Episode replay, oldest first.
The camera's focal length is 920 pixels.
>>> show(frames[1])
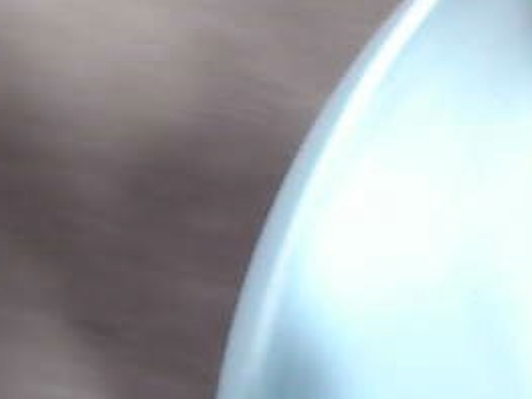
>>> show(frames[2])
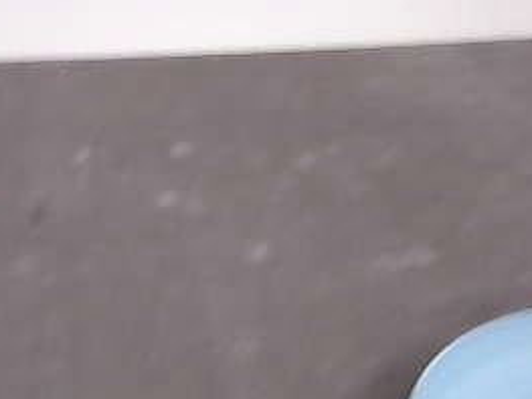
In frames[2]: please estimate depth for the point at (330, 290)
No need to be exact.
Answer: Around 46 cm.
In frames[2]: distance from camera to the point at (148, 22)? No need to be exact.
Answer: Around 77 cm.
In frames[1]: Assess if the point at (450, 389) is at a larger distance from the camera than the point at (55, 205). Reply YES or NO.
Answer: NO.
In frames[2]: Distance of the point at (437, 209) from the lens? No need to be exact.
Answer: Around 55 cm.
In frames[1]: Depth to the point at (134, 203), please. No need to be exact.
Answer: Around 27 cm.
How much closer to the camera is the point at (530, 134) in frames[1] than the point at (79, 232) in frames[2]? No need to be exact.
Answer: 34 cm.
